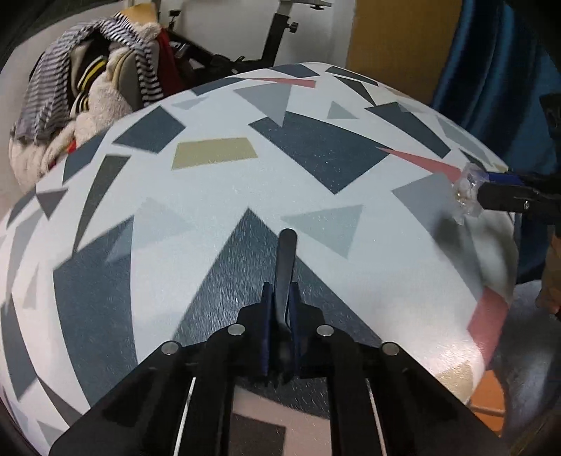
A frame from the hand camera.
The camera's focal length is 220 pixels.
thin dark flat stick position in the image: (x=286, y=253)
